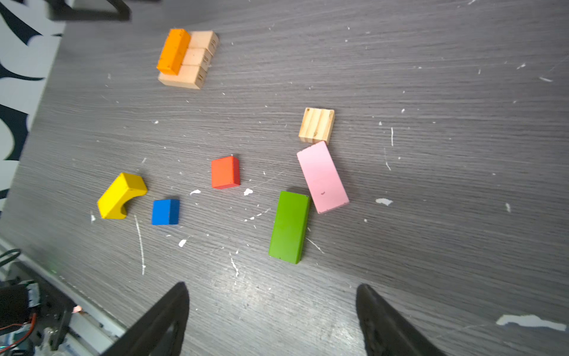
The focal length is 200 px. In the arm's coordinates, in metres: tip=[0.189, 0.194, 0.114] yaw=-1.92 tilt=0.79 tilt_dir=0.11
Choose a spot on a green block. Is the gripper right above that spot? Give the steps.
Green block: at (287, 240)
Going straight down, the gripper lands at: (315, 259)
Offset right in the picture ≈ -0.022 m
Offset up in the picture ≈ 0.017 m
Picture right, in the arm's axes = (cos(yaw), sin(yaw)) = (cos(-1.92), sin(-1.92)) = (-0.342, -0.940)
Picture up, in the arm's axes = (-sin(yaw), cos(yaw)) = (0.940, -0.342)
Move = offset right × picture right + offset up × picture up = -0.022 × (-0.342, -0.940) + 0.017 × (0.940, -0.342) = (0.024, 0.015) m
Goal = tip + move = (0.189, 0.194) + (0.024, 0.015) = (0.213, 0.209) m
Length of the move = √(0.024² + 0.015²) = 0.028 m
Lined up (within 0.02 m)? 0.028 ≥ 0.02, so no
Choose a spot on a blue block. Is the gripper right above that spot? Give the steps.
Blue block: at (166, 208)
Going straight down, the gripper lands at: (315, 259)
Offset right in the picture ≈ -0.175 m
Offset up in the picture ≈ 0.050 m
Picture right, in the arm's axes = (cos(yaw), sin(yaw)) = (cos(-1.92), sin(-1.92)) = (-0.342, -0.940)
Picture up, in the arm's axes = (-sin(yaw), cos(yaw)) = (0.940, -0.342)
Move = offset right × picture right + offset up × picture up = -0.175 × (-0.342, -0.940) + 0.050 × (0.940, -0.342) = (0.107, 0.147) m
Goal = tip + move = (0.189, 0.194) + (0.107, 0.147) = (0.296, 0.341) m
Length of the move = √(0.107² + 0.147²) = 0.182 m
Lined up (within 0.02 m)? 0.182 ≥ 0.02, so no
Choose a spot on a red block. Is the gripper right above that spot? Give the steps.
Red block: at (224, 166)
Going straight down, the gripper lands at: (315, 259)
Offset right in the picture ≈ -0.094 m
Offset up in the picture ≈ 0.091 m
Picture right, in the arm's axes = (cos(yaw), sin(yaw)) = (cos(-1.92), sin(-1.92)) = (-0.342, -0.940)
Picture up, in the arm's axes = (-sin(yaw), cos(yaw)) = (0.940, -0.342)
Move = offset right × picture right + offset up × picture up = -0.094 × (-0.342, -0.940) + 0.091 × (0.940, -0.342) = (0.118, 0.057) m
Goal = tip + move = (0.189, 0.194) + (0.118, 0.057) = (0.307, 0.251) m
Length of the move = √(0.118² + 0.057²) = 0.131 m
Lined up (within 0.02 m)? 0.131 ≥ 0.02, so no
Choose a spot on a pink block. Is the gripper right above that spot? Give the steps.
Pink block: at (329, 194)
Going straight down, the gripper lands at: (315, 259)
Offset right in the picture ≈ 0.017 m
Offset up in the picture ≈ 0.054 m
Picture right, in the arm's axes = (cos(yaw), sin(yaw)) = (cos(-1.92), sin(-1.92)) = (-0.342, -0.940)
Picture up, in the arm's axes = (-sin(yaw), cos(yaw)) = (0.940, -0.342)
Move = offset right × picture right + offset up × picture up = 0.017 × (-0.342, -0.940) + 0.054 × (0.940, -0.342) = (0.045, -0.034) m
Goal = tip + move = (0.189, 0.194) + (0.045, -0.034) = (0.234, 0.160) m
Length of the move = √(0.045² + (-0.034)²) = 0.056 m
Lined up (within 0.02 m)? 0.056 ≥ 0.02, so no
